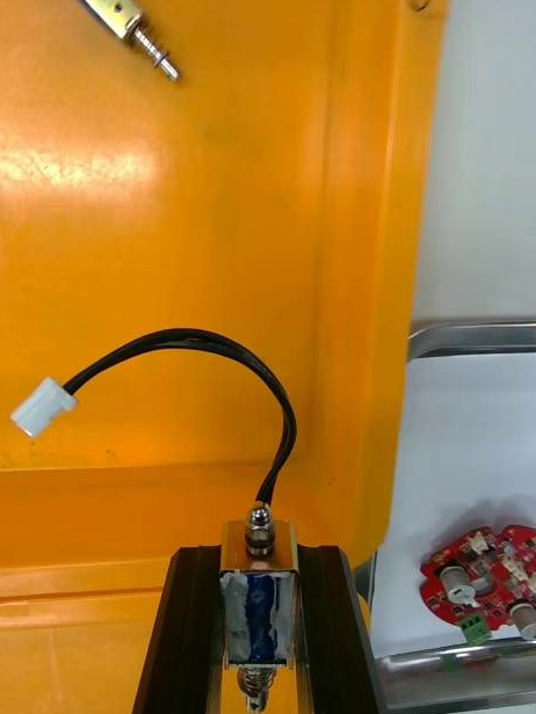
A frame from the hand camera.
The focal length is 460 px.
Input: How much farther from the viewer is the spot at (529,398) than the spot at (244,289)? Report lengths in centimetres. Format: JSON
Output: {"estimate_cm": 4.1}
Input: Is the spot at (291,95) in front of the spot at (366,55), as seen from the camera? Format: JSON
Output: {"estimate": false}
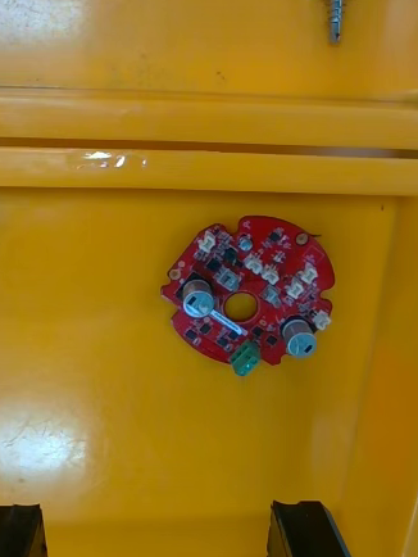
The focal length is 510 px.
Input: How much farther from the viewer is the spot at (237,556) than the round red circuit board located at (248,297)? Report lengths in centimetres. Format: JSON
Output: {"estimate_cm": 6.6}
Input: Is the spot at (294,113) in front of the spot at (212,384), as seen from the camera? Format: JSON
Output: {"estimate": true}
